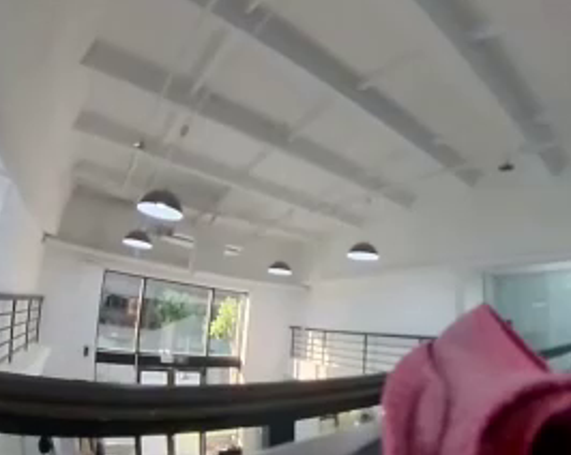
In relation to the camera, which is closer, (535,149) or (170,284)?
(535,149)

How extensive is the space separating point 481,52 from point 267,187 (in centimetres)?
361.7

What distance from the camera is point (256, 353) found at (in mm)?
7079

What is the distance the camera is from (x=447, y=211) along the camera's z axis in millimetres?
4666

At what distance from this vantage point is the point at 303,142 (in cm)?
421.3

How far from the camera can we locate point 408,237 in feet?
17.00

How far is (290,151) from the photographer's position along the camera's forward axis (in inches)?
165.31

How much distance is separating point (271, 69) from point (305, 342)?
542.6 cm

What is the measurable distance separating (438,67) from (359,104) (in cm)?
87.8

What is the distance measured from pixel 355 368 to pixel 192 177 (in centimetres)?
420.8

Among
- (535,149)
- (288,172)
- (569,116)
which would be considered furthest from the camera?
(288,172)

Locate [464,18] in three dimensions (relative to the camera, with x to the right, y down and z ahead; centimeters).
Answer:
(119.3, -167.4, 200.8)

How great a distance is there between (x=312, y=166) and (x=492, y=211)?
267.9 centimetres

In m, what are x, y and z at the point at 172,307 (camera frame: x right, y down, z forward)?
(-2.308, 1.541, 6.829)

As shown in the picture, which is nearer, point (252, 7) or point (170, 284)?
point (252, 7)

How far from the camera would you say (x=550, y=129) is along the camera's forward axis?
2.69 meters

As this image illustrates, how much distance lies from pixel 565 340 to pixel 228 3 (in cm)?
598.5

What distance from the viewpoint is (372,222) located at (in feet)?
19.55

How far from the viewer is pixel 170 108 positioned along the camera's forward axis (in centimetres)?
392.0

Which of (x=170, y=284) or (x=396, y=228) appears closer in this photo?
(x=396, y=228)

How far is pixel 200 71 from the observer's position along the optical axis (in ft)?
11.21

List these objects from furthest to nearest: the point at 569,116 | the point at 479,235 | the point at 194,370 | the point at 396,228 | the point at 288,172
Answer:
the point at 194,370, the point at 396,228, the point at 288,172, the point at 479,235, the point at 569,116

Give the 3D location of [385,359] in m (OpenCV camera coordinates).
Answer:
(1.543, 2.242, 5.033)
